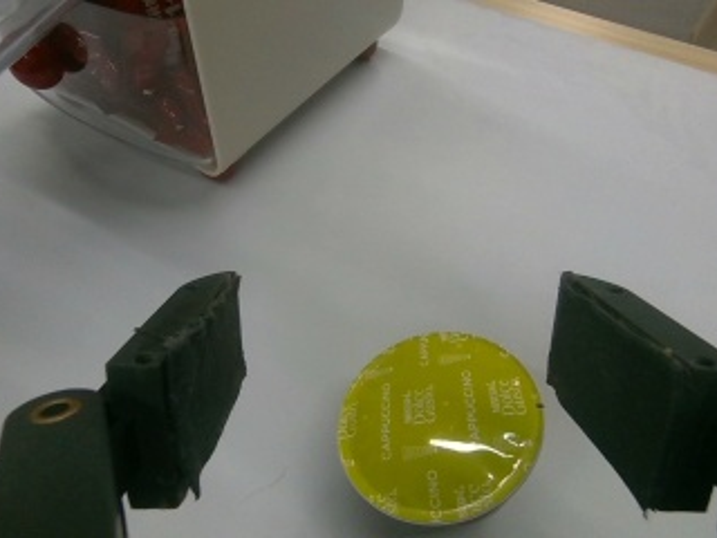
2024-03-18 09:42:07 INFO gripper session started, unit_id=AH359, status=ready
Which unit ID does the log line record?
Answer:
AH359
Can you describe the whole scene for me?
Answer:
Two dark gripper fingers are open on either side of a round capsule with a yellow-green lid, on a white surface. Behind them, at the upper left, is a pale boxy object with a clear section showing red things inside. A light wood-coloured edge runs along the upper right.
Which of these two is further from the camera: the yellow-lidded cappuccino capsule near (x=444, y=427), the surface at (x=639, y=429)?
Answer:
yellow-lidded cappuccino capsule near (x=444, y=427)
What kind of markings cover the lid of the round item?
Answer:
Its shiny yellow-green lid is printed with repeated pale lettering, including the word "CAPPUCCINO", and small cup-like symbols.
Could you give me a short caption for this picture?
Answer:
A coffee capsule sits between two dark gripper fingers on a white surface.
